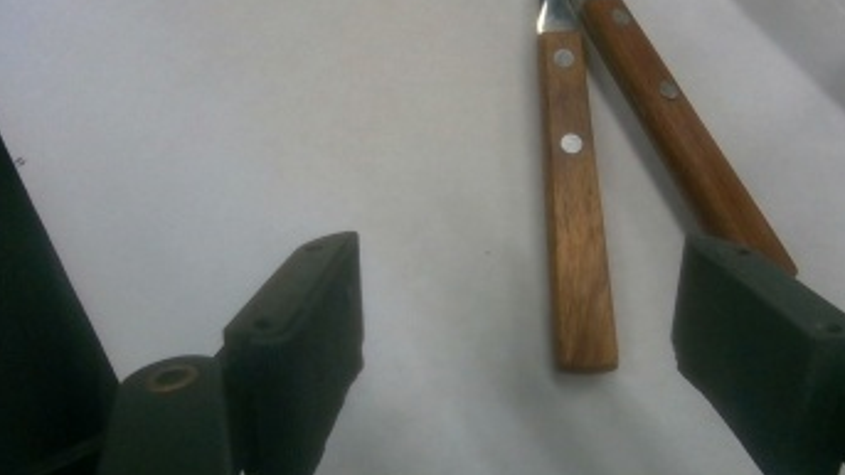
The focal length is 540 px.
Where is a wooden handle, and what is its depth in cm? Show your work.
Pixel: (730, 215)
Opposite edges: (660, 156), (704, 127)
Span in the image = sqrt((704 - 660)^2 + (156 - 127)^2) = 53 px
Physical span: about 1.4 cm
Depth = focal length * physical span / span in the image = 540 * 1.4 / 53 = 14.3 cm
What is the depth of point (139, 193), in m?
0.16
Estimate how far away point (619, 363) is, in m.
0.14
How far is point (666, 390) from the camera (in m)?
0.14
